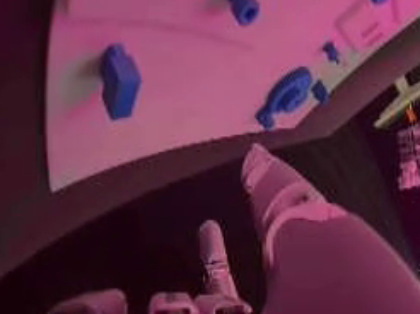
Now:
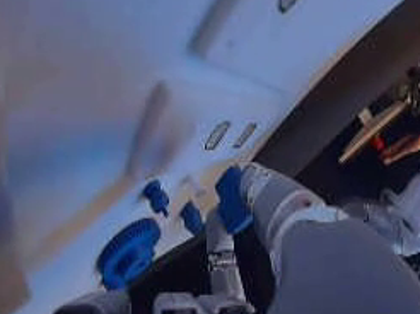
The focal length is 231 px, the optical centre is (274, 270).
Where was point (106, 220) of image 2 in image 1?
[306, 49]
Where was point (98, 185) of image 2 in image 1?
[329, 18]
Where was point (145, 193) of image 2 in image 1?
[326, 46]
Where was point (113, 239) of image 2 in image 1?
[294, 70]
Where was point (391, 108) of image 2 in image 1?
out of view
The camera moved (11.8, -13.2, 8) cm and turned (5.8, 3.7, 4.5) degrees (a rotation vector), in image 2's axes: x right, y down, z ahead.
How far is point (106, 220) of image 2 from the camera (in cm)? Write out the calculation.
In image 1: (306, 49)
Lens distortion: too large to triangulate
Depth ~ 12.8 cm
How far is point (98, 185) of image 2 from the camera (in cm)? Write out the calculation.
In image 1: (329, 18)
Lens distortion: too large to triangulate
Depth ~ 9.8 cm
